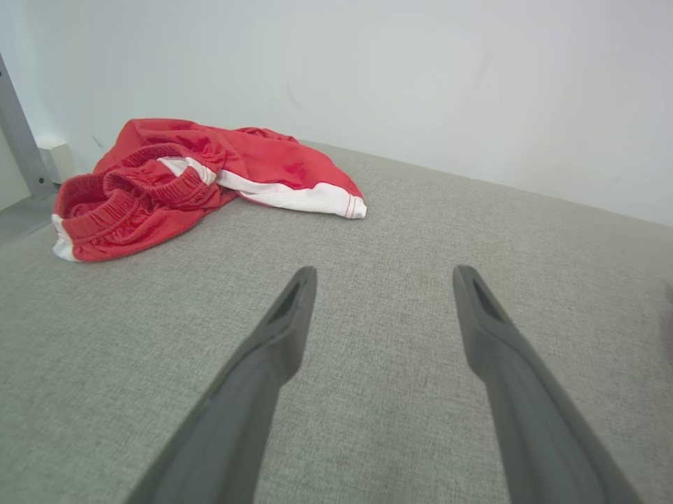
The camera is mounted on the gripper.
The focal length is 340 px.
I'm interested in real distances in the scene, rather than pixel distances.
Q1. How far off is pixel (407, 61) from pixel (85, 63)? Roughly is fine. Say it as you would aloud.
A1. sixty-three centimetres

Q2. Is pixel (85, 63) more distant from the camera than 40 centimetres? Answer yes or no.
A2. yes

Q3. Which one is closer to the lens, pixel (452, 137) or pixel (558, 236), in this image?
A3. pixel (558, 236)

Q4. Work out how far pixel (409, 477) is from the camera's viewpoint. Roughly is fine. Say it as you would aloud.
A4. fifteen centimetres

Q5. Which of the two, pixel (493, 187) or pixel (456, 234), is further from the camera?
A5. pixel (493, 187)

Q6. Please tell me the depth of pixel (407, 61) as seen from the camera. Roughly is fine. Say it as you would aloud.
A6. fifty-three centimetres

